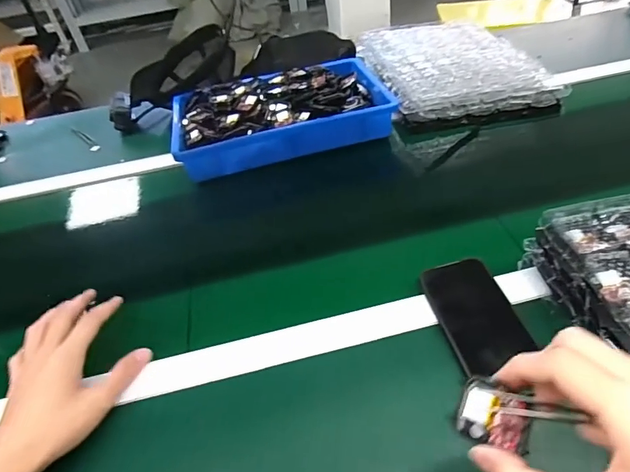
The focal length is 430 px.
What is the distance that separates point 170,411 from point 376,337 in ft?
0.719

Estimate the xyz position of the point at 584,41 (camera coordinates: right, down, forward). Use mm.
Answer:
(632, -455, 965)

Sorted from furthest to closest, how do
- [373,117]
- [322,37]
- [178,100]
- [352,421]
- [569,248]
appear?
1. [322,37]
2. [178,100]
3. [373,117]
4. [352,421]
5. [569,248]

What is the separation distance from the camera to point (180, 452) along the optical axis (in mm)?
430

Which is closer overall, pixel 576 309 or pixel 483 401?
pixel 483 401

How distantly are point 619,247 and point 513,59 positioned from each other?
1.662 feet

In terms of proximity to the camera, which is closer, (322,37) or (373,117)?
(373,117)

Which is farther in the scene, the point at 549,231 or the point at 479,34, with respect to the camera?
the point at 479,34

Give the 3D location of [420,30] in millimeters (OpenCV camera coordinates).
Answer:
(220, -427, 874)

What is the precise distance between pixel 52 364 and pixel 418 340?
35.5cm

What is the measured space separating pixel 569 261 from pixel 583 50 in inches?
31.63

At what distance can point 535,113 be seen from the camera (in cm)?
74.5

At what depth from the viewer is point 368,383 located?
1.429 feet

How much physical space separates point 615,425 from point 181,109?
0.773 metres

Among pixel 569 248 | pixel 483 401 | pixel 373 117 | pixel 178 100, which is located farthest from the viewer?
pixel 178 100

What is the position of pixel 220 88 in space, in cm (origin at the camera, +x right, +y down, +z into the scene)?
(-17.8, -28.1, 81.9)

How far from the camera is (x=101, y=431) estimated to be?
409mm

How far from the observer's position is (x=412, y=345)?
1.429 feet

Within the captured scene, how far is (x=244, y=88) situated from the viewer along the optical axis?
0.787 m

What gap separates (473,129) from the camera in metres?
0.744

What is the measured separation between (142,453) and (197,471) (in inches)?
2.25

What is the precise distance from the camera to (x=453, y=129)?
0.750m

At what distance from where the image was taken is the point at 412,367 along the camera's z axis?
43.3 cm
